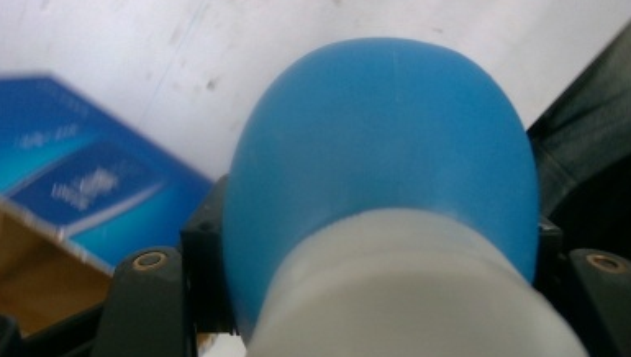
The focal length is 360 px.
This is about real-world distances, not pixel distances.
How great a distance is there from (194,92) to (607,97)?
1.539ft

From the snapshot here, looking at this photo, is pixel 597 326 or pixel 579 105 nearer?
pixel 597 326

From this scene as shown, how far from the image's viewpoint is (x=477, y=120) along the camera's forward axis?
8.3 centimetres

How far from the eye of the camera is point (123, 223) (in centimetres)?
23.5

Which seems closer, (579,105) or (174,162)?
(174,162)

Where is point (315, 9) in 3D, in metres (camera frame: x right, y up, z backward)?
(0.000, 0.142, -0.298)

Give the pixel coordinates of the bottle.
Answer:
[385,174]

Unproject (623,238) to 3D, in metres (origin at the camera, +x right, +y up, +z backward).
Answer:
(0.346, -0.067, -0.392)

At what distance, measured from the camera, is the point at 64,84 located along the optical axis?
33.1cm

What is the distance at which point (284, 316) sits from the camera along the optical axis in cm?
5.6

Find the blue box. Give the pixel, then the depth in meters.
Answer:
(76,177), 0.241 meters

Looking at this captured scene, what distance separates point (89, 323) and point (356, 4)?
291 mm

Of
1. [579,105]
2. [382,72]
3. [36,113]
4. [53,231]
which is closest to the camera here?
[382,72]

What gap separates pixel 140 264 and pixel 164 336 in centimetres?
2.7

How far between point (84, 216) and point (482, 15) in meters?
0.33

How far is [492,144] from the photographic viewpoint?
8.3 centimetres

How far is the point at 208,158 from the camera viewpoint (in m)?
0.35

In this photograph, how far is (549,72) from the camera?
0.999 feet

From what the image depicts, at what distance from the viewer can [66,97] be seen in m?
0.32
